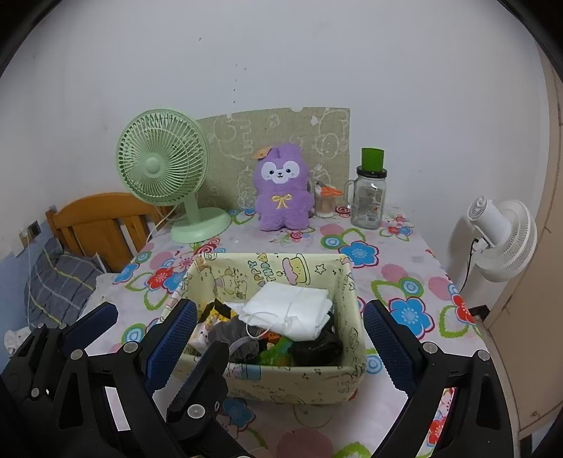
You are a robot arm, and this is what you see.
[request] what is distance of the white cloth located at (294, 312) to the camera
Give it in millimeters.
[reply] about 207 mm
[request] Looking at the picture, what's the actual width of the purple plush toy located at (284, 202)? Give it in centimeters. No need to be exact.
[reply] about 12 cm
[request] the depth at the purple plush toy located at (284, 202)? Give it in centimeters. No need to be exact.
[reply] about 48 cm
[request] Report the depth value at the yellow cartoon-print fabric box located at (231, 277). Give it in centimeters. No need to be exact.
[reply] about 29 cm
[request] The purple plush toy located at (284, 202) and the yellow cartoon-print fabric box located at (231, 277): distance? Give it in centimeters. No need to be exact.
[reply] about 25 cm
